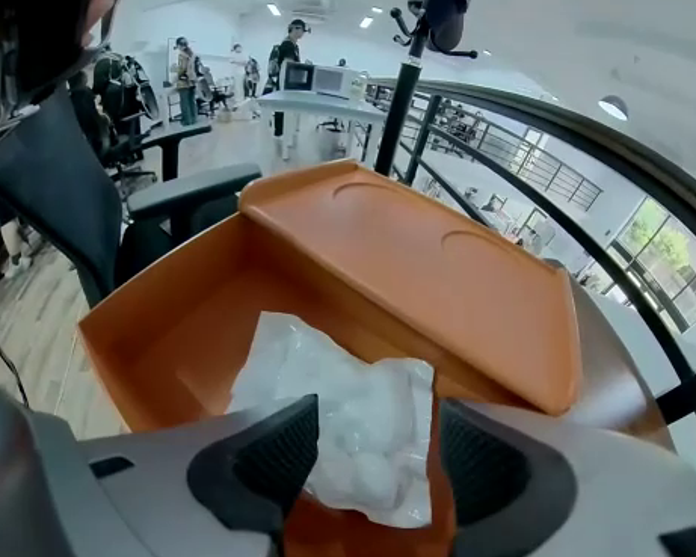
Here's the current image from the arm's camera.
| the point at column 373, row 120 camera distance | 1.3 m |
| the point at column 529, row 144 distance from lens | 3.9 m |
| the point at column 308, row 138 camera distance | 3.2 m |
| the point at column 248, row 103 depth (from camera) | 4.1 m |
